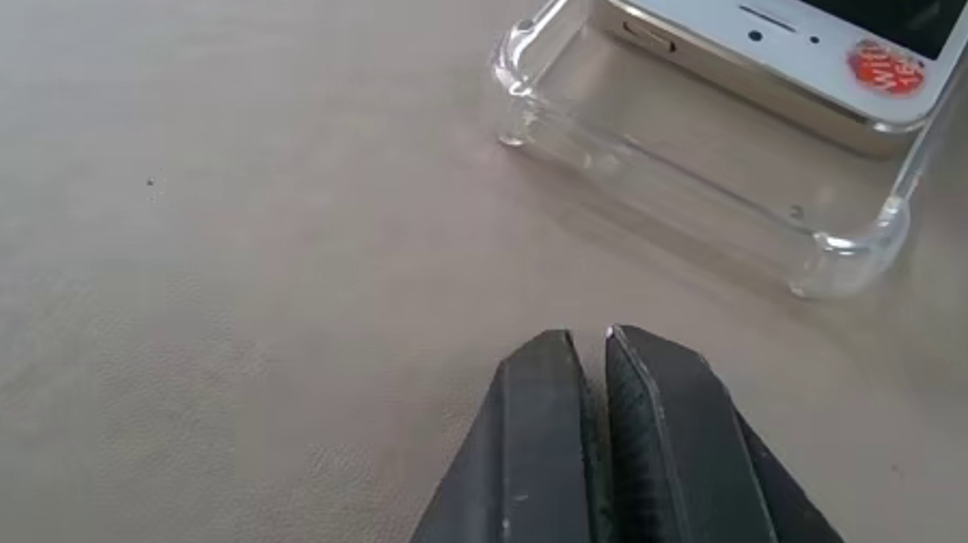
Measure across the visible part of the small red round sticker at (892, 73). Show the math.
Real span ≈ 1.1 cm
Opposite edges: (851, 54), (921, 86)
Span in pixels = √((921 − 851)² + (86 − 54)²) = 77 px
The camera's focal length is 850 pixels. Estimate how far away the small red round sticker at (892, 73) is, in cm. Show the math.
Distance from the camera = focal length × real span ÷ span in pixels = 850 × 1.1 ÷ 77 = 12.1 cm
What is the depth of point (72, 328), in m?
0.107
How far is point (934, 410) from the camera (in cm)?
11.6
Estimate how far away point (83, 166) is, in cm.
12.1
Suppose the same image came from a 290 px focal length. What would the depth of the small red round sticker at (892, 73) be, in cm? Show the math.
Distance from the camera = focal length × real span ÷ span in pixels = 290 × 1.1 ÷ 77 = 4.1 cm
